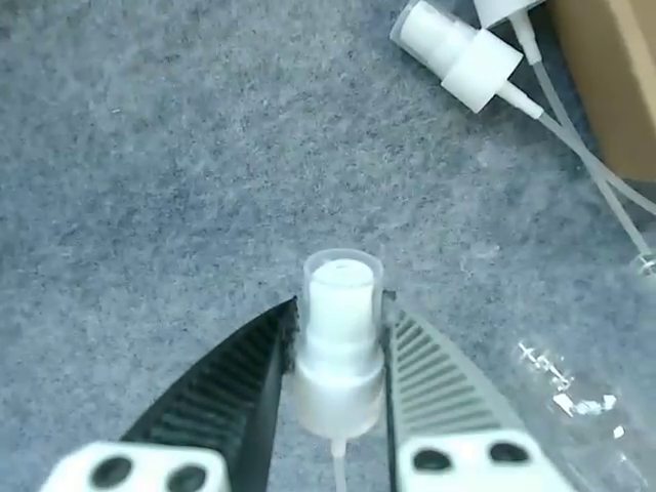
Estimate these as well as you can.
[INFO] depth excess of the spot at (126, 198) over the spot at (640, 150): 5.3 centimeters
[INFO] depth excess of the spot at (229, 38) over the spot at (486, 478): 10.4 centimeters
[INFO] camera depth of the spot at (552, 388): 19.1 centimeters
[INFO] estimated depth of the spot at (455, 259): 18.3 centimeters
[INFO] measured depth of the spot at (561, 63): 16.4 centimeters
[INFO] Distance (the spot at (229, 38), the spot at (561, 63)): 12.0 centimeters
